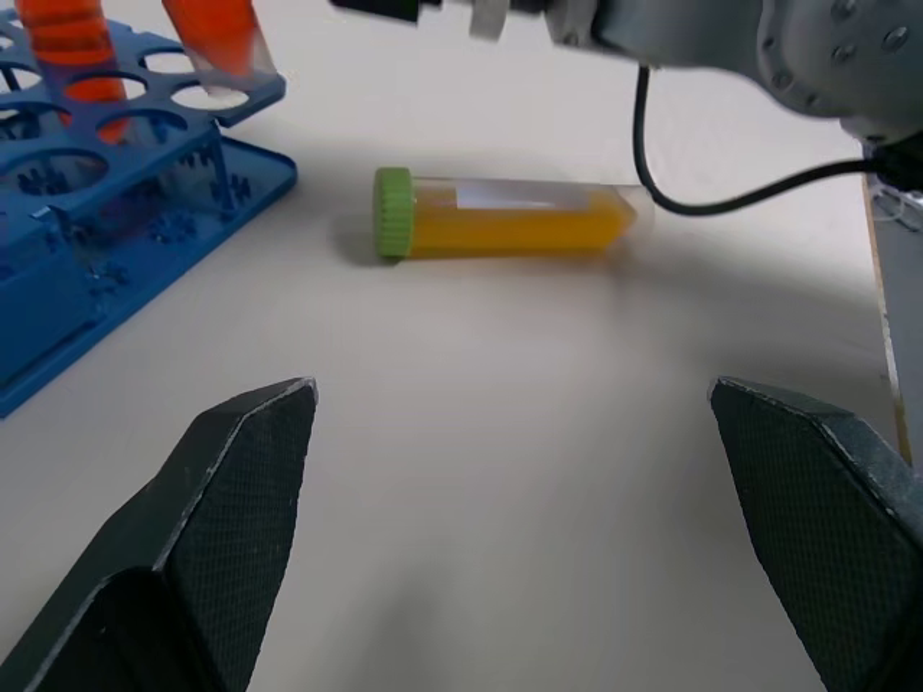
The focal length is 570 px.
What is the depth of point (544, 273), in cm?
24.0
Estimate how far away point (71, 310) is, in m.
0.172
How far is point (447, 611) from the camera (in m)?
0.139
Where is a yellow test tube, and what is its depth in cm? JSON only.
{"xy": [505, 219], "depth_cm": 23.0}
